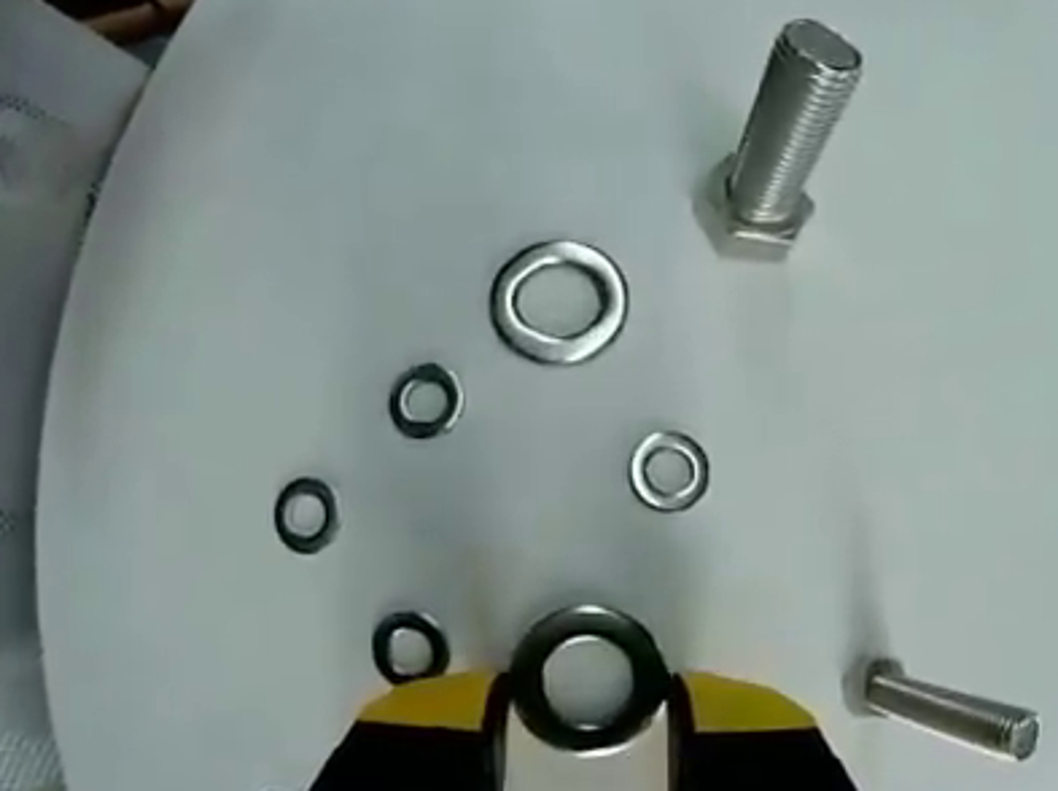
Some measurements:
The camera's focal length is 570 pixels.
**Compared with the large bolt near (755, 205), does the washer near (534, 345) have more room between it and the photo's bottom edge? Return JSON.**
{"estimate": "no"}

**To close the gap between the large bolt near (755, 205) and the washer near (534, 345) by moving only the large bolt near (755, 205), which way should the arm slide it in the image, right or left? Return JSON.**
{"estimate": "left"}

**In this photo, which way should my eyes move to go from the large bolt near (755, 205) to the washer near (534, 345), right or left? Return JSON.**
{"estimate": "left"}

